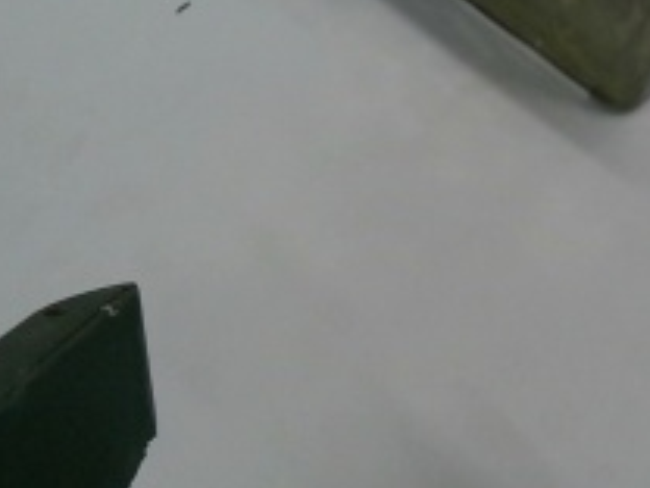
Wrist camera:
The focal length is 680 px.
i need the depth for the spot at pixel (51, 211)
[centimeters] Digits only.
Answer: 19.6
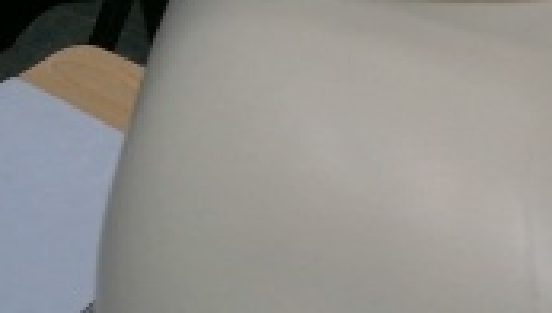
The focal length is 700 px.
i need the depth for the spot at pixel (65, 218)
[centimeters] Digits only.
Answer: 40.6
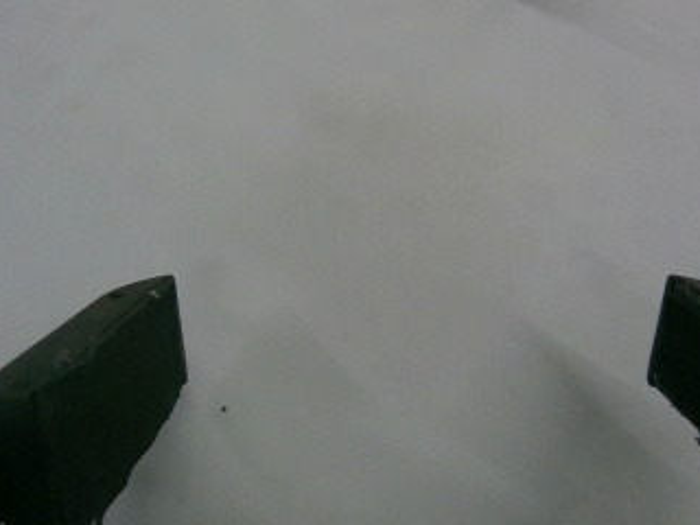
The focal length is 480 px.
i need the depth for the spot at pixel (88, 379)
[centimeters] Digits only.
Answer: 6.2
